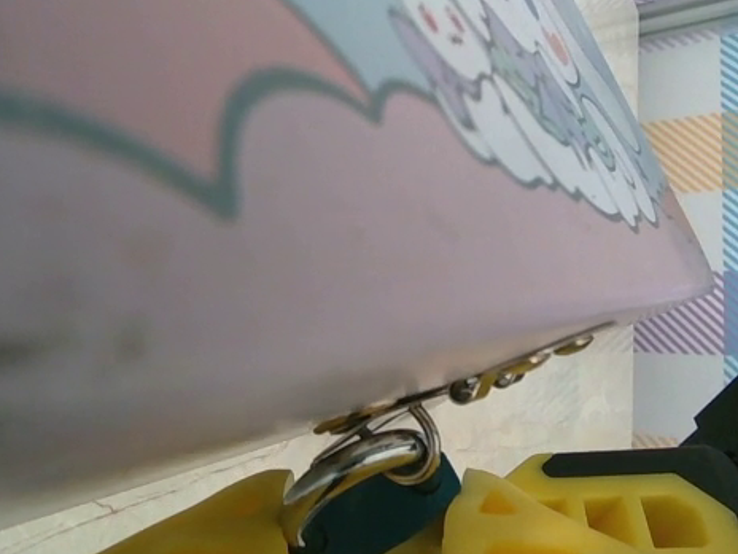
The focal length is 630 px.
Question: what is distance between the spot at pixel 476,435 and the spot at pixel 304,529
[cm]
Answer: 24.7

Question: Who is nearer to the camera, the spot at pixel 449,436 or the padlock at pixel 365,522?
Answer: padlock at pixel 365,522

Question: is the spot at pixel 304,529 behind the spot at pixel 652,543 depth-wise
Answer yes or no.
Answer: No

Question: Next, the distance between the spot at pixel 729,115 and the padlock at pixel 365,522. [cm]
Answer: 74.6

Question: Camera-wise, the spot at pixel 476,435 or the spot at pixel 729,115, which is closer?
Answer: spot at pixel 476,435

Question: depth from camera for the spot at pixel 734,257
[cm]
Answer: 65.0

Question: depth of the spot at pixel 662,93
[cm]
Answer: 72.0

